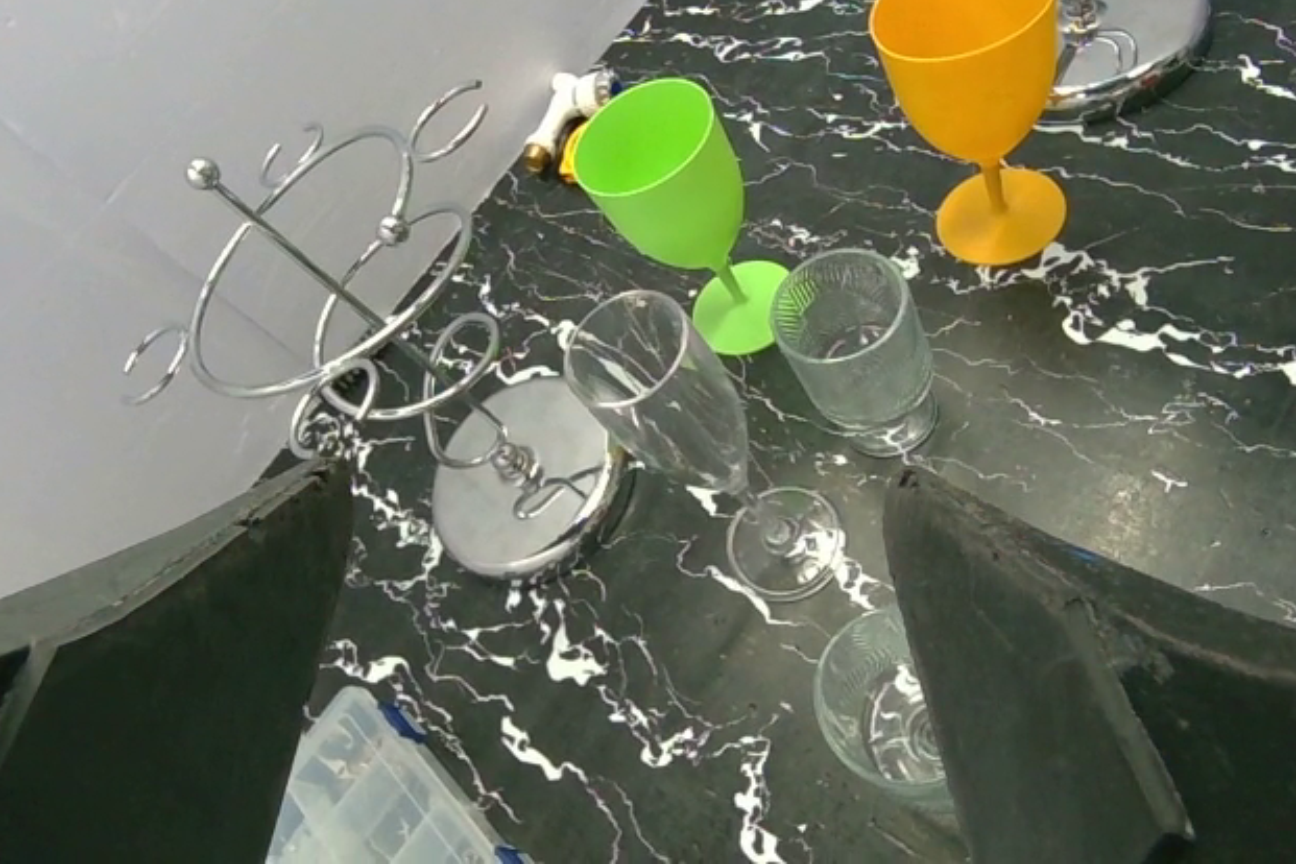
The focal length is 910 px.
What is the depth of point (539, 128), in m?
0.784
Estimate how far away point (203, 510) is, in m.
0.717
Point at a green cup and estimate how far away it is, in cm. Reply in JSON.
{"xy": [660, 216], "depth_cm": 47.7}
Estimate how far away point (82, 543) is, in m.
0.660
